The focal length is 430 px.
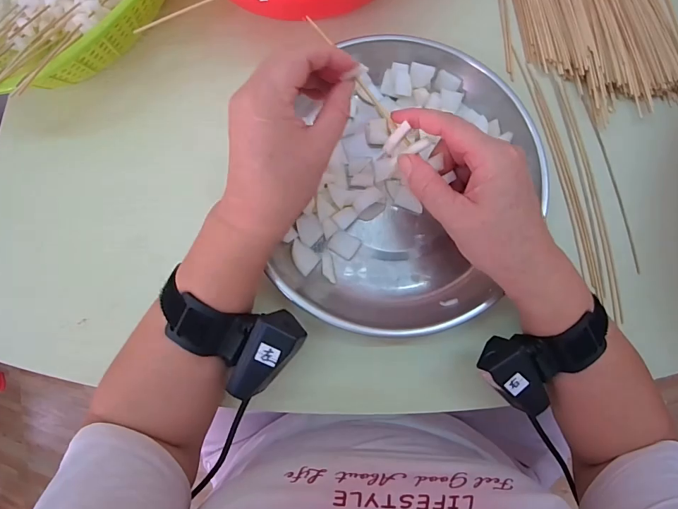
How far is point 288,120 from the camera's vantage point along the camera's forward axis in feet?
0.798

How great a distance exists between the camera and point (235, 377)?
29.4cm

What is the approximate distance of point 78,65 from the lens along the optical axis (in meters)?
0.338

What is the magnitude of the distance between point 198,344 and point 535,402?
0.245 m

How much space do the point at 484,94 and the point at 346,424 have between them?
13.32 inches

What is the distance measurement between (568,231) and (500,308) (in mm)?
99

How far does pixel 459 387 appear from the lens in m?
0.336

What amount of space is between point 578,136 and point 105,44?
0.462 meters

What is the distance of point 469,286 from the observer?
13.19 inches

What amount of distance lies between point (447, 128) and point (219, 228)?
0.521 ft

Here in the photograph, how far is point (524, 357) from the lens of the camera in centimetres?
27.1

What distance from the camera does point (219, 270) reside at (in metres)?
0.268

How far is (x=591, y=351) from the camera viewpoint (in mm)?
257

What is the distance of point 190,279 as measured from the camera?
0.276 meters

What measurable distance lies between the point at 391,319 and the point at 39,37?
0.425m

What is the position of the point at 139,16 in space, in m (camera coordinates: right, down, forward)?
(-0.198, -0.230, 0.346)

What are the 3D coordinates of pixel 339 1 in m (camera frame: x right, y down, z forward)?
(0.002, -0.213, 0.322)

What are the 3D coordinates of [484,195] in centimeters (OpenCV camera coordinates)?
(8.8, -3.4, 24.8)
